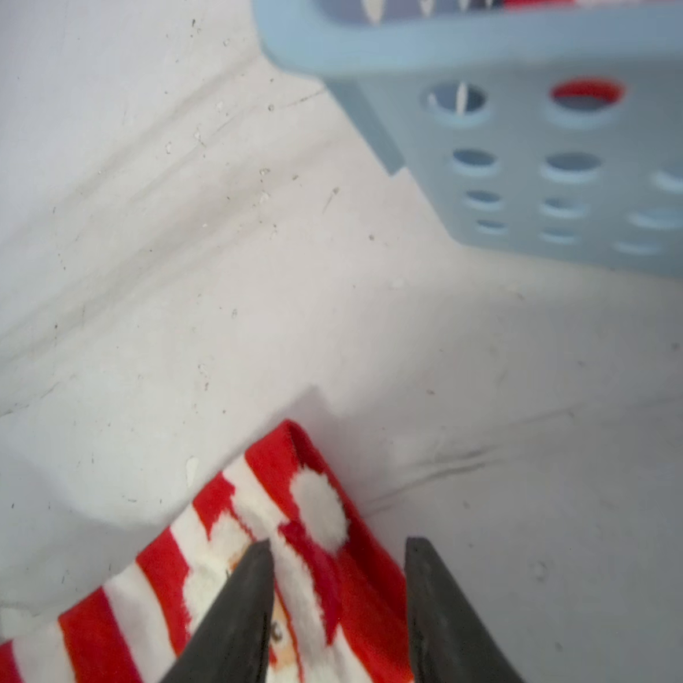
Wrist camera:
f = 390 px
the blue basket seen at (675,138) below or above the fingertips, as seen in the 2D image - above
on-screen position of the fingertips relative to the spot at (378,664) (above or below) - above
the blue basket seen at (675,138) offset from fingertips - right: 4.5 centimeters; up: 8.7 centimeters; back: 0.4 centimeters
